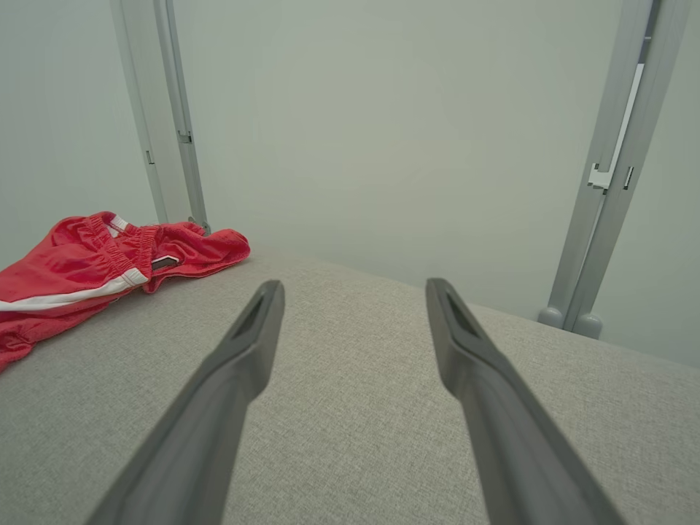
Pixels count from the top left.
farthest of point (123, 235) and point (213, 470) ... Point (123, 235).
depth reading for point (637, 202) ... 0.501 m.
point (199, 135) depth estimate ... 0.847 m.
